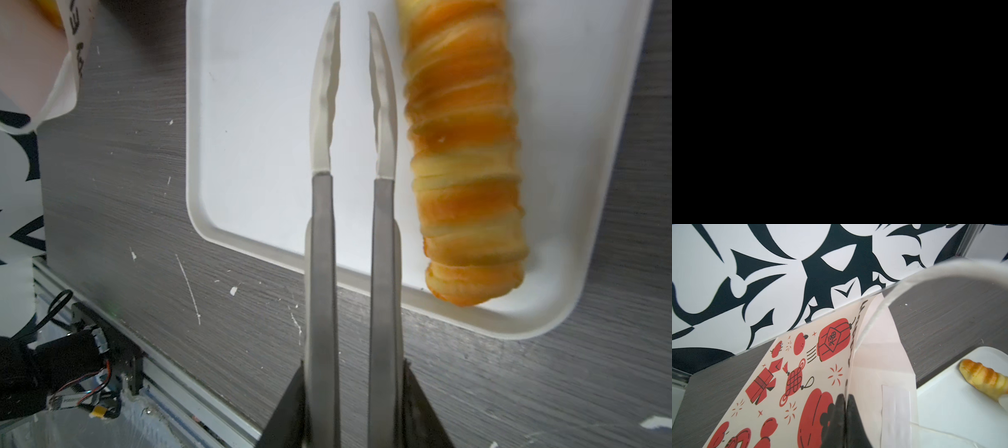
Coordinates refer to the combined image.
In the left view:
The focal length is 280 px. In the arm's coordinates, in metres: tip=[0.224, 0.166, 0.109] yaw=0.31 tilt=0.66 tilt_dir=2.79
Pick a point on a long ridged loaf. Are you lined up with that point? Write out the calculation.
Long ridged loaf: at (461, 139)
Spot straight below the gripper: (428, 296)
Error right in the image ≈ 0.023 m
Error up in the image ≈ 0.081 m
Image right, in the arm's axes = (cos(yaw), sin(yaw)) = (cos(0.31), sin(0.31)) = (0.952, 0.305)
Image up, in the arm's axes = (-sin(yaw), cos(yaw)) = (-0.305, 0.952)
Move = error right × image right + error up × image up = 0.023 × (0.952, 0.305) + 0.081 × (-0.305, 0.952) = (-0.003, 0.084) m
Target = tip + move = (0.224, 0.166) + (-0.003, 0.084) = (0.221, 0.250) m
Length of the move = √((-0.003)² + 0.084²) = 0.084 m
Lined up (within 0.02 m)? 0.084 ≥ 0.02, so no
